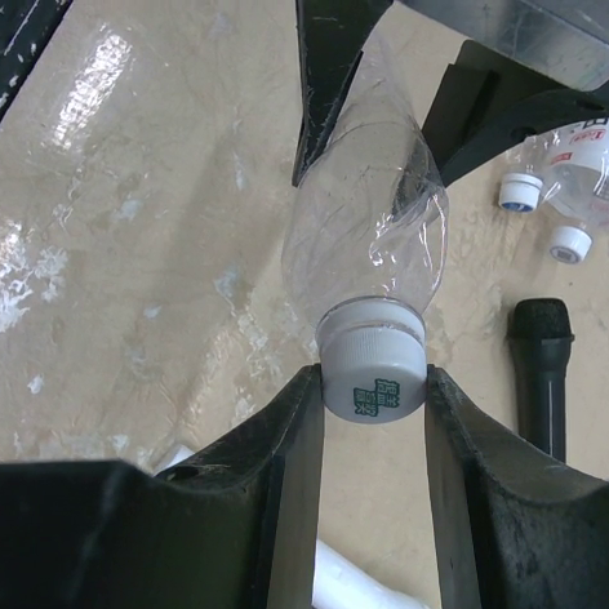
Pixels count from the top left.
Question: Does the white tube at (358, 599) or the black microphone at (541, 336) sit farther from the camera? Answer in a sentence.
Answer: Depth comparison of the white tube at (358, 599) and the black microphone at (541, 336): the farther is the black microphone.

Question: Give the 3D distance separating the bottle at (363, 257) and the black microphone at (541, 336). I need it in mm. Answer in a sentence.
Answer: The bottle at (363, 257) and the black microphone at (541, 336) sit about 267 mm from each other.

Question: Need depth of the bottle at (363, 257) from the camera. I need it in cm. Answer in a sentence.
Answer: Measured from the camera, the bottle at (363, 257) is 15 cm away.

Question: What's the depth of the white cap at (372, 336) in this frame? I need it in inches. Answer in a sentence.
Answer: The white cap at (372, 336) is at a depth of 5 in.

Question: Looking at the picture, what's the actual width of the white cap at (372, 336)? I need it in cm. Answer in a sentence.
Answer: The breadth of the white cap at (372, 336) is about 3 cm.

